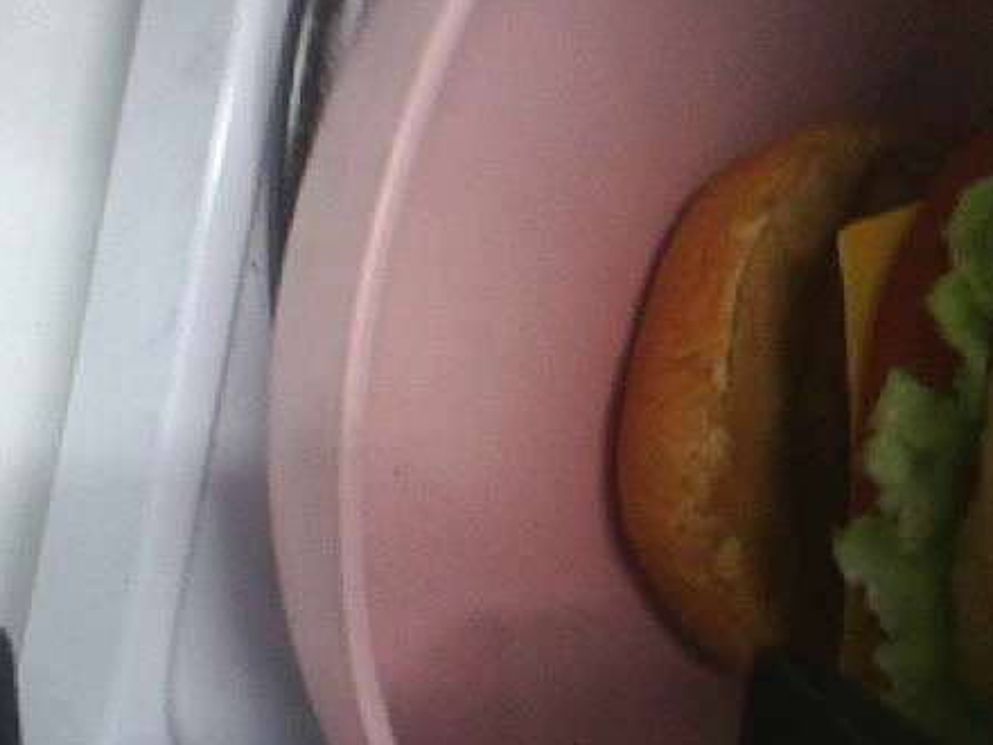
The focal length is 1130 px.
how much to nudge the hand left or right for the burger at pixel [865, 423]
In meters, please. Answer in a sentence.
The left-right offset of the burger at pixel [865, 423] with respect to the end effector is 0.075 m to the right.
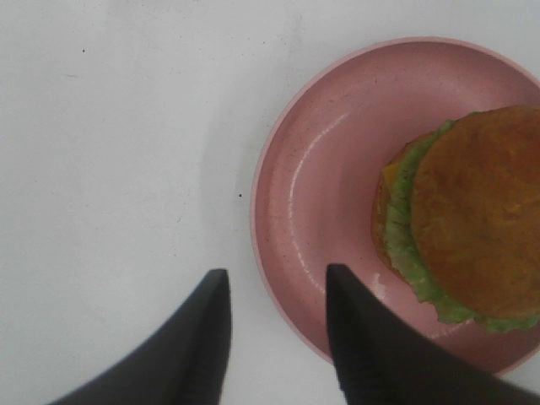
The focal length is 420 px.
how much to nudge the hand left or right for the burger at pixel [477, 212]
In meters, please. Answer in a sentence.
The left-right offset of the burger at pixel [477, 212] with respect to the end effector is 0.093 m to the right.
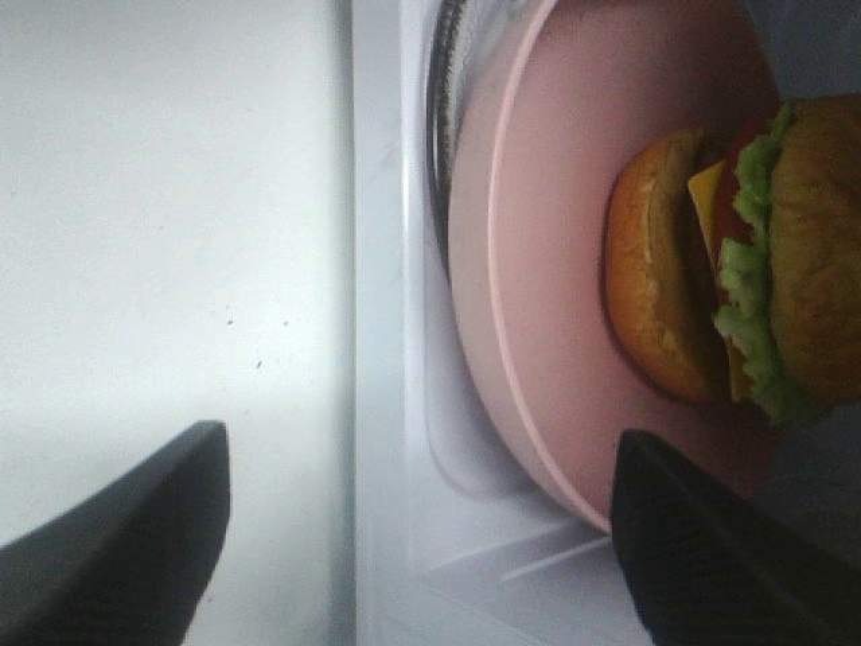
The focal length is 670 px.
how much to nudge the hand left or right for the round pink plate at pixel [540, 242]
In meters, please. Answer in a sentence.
The left-right offset of the round pink plate at pixel [540, 242] with respect to the end effector is 0.038 m to the right.
